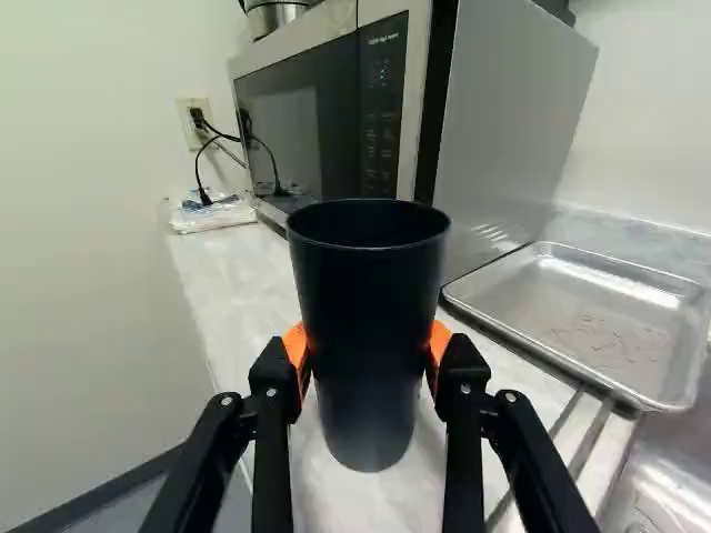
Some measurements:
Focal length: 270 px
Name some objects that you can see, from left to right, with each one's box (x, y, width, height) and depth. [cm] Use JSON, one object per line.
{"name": "clear plastic bag", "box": [169, 190, 88, 44], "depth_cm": 58.6}
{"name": "wall power outlet", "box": [176, 98, 37, 53], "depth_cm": 64.7}
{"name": "black power plug", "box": [189, 107, 18, 24], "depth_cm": 63.0}
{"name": "silver microwave", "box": [228, 0, 369, 234], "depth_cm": 23.6}
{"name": "metal baking tray", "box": [443, 241, 268, 170], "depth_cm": 30.8}

